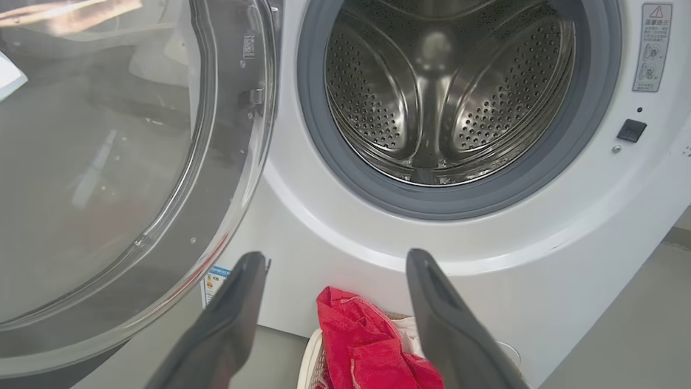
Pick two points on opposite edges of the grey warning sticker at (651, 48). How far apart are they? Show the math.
Physical size ~ 8.3 cm
Edges: (646, 92), (658, 3)
Size in pixels = sqrt((658 - 646)**2 + (92 - 3)**2) = 90 px
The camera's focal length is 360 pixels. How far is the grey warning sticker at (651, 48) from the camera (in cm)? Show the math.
Depth = focal length * physical size / size in pixels = 360 * 8.3 / 90 = 33.2 cm
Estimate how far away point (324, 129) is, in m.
0.462
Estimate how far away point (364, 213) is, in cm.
50.7
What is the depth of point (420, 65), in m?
0.735
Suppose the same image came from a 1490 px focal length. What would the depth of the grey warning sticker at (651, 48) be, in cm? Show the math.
Depth = focal length * physical size / size in pixels = 1490 * 8.3 / 90 = 137.4 cm
